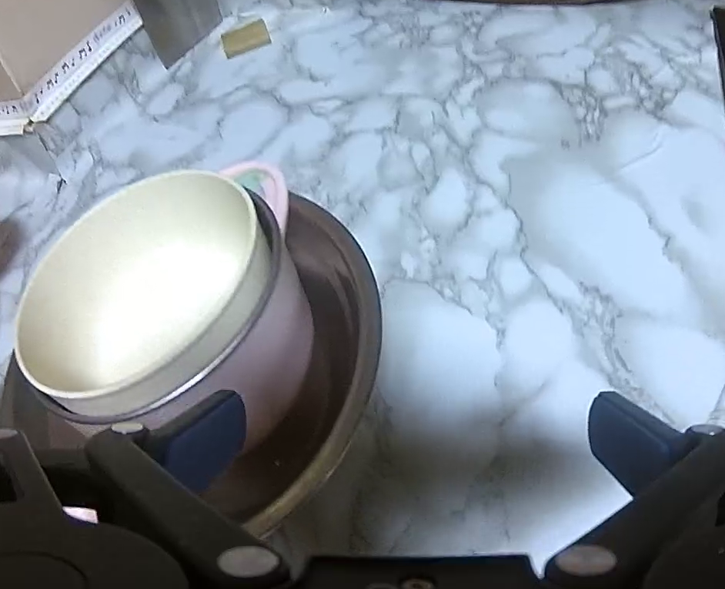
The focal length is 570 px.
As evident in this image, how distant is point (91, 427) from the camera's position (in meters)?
0.177

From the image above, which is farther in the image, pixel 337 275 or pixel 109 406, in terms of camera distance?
pixel 337 275

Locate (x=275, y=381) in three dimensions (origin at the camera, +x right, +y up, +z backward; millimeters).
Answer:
(-32, -32, -208)

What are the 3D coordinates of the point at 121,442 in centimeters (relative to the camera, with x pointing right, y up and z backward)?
(-4.1, -2.5, -8.8)

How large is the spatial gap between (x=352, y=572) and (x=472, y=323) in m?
0.216

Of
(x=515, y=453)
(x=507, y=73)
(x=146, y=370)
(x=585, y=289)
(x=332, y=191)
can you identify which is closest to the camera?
(x=146, y=370)

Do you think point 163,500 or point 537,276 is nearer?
point 163,500

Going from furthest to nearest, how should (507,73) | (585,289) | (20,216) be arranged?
(20,216) → (507,73) → (585,289)

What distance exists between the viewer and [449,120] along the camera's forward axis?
0.360 metres

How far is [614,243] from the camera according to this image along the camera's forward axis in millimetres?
274

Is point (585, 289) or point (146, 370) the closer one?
point (146, 370)

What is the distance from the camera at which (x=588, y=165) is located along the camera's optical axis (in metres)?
0.311

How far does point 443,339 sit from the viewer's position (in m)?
0.265

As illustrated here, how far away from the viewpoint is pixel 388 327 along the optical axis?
0.276 meters

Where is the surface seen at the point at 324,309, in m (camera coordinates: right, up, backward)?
(-0.016, -0.006, -0.241)

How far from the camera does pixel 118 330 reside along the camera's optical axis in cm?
23.2

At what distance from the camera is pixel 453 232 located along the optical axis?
11.88 inches

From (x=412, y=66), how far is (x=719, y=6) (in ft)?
0.961

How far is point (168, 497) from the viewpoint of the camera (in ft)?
0.238

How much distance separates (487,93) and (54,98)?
0.345 metres

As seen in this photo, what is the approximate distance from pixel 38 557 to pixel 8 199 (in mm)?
486

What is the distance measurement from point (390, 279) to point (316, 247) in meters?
0.057

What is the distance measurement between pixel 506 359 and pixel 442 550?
3.57 inches
